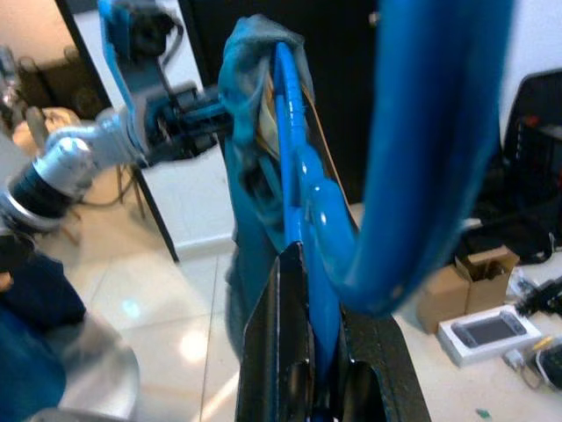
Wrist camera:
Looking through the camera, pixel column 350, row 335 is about 65 millimeters away.
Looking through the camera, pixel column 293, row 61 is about 140 millimeters away.
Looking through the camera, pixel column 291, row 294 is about 72 millimeters away.
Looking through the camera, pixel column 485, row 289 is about 964 millimeters away.
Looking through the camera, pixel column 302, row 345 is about 63 millimeters away.
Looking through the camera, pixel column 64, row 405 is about 659 millimeters away.
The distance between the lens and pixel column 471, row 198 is 50 millimeters.
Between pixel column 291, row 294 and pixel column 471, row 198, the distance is 38 millimeters.
